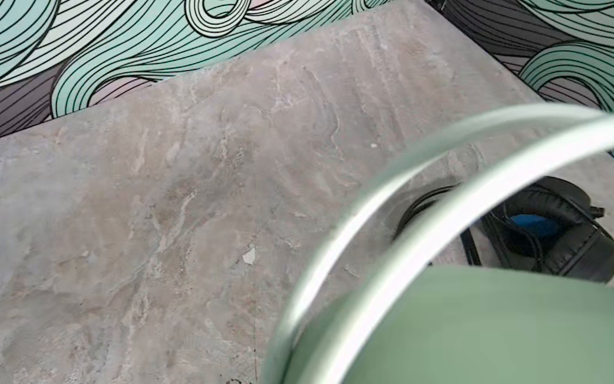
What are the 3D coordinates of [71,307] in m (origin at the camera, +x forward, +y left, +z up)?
(0.396, 0.256, -0.117)

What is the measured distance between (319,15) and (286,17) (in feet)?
0.240

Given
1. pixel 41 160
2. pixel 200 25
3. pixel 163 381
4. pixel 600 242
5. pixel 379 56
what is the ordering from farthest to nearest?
pixel 379 56
pixel 200 25
pixel 41 160
pixel 600 242
pixel 163 381

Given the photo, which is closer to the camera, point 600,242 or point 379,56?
point 600,242

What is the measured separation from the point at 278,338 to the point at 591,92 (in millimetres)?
816

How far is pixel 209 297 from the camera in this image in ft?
1.410

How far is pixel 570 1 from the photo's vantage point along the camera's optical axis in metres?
0.709

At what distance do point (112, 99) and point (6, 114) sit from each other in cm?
14.0

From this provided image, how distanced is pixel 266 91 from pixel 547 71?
511mm

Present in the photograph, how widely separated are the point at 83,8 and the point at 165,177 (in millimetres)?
224

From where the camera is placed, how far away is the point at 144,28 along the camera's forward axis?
0.559m

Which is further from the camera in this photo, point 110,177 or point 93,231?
point 110,177

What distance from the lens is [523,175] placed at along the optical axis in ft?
0.227

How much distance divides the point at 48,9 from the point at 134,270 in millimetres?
318

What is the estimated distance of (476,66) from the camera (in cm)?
73.6

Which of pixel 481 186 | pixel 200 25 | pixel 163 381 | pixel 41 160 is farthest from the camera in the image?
pixel 200 25

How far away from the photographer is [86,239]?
442mm

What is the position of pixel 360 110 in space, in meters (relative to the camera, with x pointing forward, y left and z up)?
(0.636, -0.078, 0.115)

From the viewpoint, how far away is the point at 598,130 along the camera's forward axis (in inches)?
2.94

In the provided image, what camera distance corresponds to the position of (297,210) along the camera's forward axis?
514 millimetres

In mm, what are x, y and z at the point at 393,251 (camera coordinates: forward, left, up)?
(68, -14, -10)

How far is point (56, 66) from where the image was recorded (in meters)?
0.516
